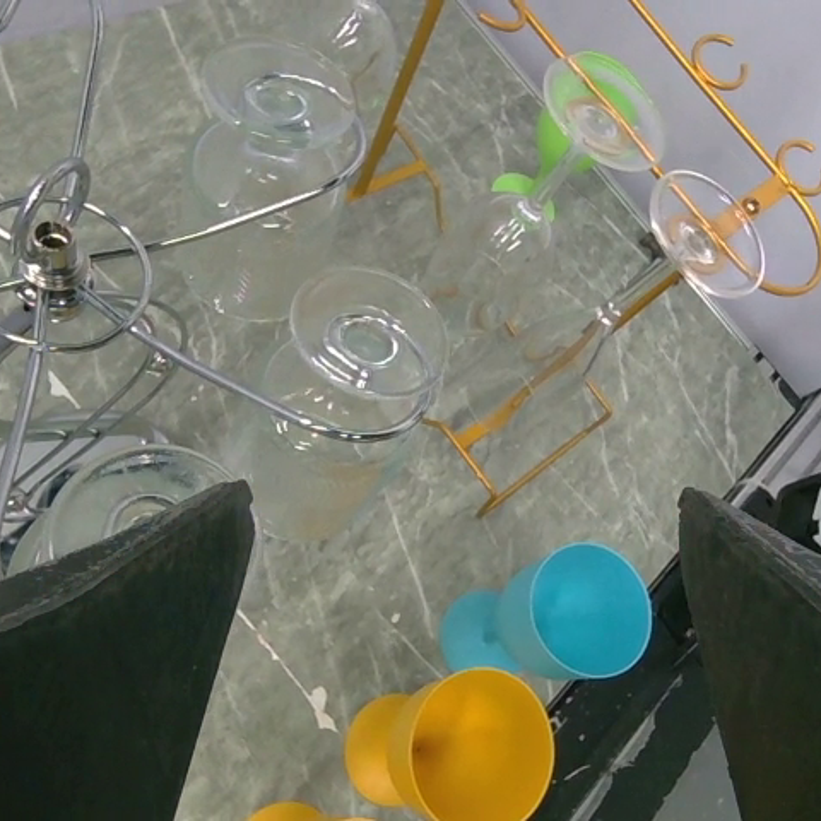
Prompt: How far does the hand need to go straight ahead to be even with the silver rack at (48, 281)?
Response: About 9.5 cm.

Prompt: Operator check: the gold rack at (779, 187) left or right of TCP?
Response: Right.

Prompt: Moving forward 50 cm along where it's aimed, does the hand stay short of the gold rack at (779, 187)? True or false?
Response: False.

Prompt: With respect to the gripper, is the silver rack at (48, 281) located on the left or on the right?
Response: Left.

